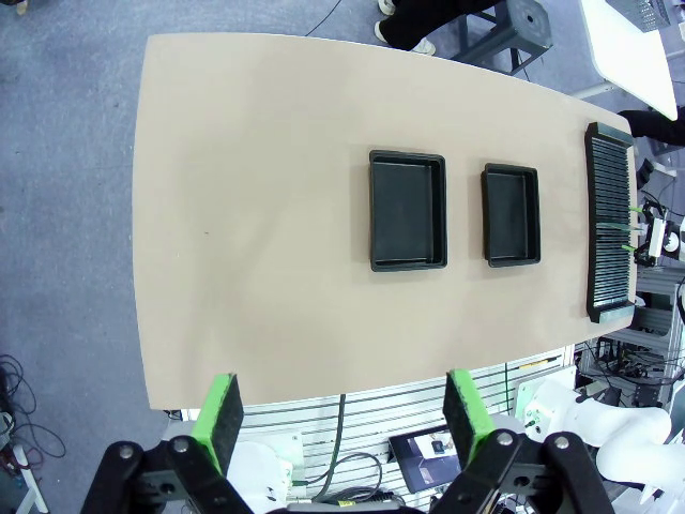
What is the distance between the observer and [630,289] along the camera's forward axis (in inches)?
34.31

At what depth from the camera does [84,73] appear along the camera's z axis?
115.0cm

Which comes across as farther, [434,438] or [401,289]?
[434,438]

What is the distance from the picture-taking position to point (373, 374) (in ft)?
2.106

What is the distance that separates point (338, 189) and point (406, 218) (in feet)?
0.416

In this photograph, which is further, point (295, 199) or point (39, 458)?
point (39, 458)

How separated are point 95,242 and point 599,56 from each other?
178.7 centimetres

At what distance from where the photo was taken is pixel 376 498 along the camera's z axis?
808mm

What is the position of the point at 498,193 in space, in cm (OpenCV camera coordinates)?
(30.0, -13.3, 69.6)

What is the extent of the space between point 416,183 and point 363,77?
0.203 metres

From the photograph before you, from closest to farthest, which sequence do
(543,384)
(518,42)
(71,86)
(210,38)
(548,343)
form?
(210,38) < (548,343) < (543,384) < (71,86) < (518,42)

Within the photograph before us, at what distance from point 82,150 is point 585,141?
1.635 meters

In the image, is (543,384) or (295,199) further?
(543,384)

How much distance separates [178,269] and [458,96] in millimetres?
572

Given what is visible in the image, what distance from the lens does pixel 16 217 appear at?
3.683ft

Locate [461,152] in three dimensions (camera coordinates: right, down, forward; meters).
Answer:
(0.218, -0.200, 0.664)

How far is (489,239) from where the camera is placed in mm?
664

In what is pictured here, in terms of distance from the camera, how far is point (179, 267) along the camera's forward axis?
21.03 inches

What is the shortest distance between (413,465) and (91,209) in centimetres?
135.6

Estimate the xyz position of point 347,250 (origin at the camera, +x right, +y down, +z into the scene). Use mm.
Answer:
(8, -19, 610)

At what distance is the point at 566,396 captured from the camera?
2.819 feet

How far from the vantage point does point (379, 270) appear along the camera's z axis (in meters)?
0.598

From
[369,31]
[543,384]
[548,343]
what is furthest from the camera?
[369,31]
